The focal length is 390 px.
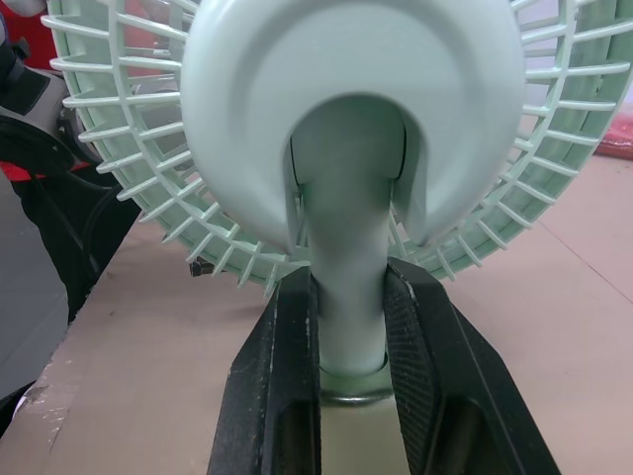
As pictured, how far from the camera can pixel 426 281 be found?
0.248 ft

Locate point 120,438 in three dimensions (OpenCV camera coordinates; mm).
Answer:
(-87, 86, 172)

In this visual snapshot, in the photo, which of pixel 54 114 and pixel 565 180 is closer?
pixel 565 180

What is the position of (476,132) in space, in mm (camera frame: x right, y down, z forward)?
(24, -16, 58)

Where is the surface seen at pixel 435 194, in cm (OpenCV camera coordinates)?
(1.9, -0.8, 6.2)

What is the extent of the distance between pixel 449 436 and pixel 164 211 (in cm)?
8.0

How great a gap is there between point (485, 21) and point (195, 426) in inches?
7.21

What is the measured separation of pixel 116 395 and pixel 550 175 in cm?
20.4

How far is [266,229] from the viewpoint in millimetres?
65

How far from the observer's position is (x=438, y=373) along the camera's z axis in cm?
6.0

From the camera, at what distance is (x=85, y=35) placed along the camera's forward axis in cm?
8.2

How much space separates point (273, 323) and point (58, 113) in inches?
11.08

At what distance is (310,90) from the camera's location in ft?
0.180

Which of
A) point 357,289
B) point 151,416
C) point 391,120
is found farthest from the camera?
point 151,416

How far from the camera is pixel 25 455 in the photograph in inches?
6.61

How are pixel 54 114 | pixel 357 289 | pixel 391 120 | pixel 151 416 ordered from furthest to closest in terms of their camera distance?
pixel 54 114, pixel 151 416, pixel 357 289, pixel 391 120

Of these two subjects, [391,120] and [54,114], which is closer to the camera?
[391,120]

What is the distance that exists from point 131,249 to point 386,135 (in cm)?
28.6

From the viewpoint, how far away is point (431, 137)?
0.190 feet

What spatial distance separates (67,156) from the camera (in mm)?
276

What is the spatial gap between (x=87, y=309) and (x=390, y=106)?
0.249 m

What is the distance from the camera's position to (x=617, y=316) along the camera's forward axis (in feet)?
0.728

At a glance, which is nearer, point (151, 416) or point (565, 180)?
point (565, 180)
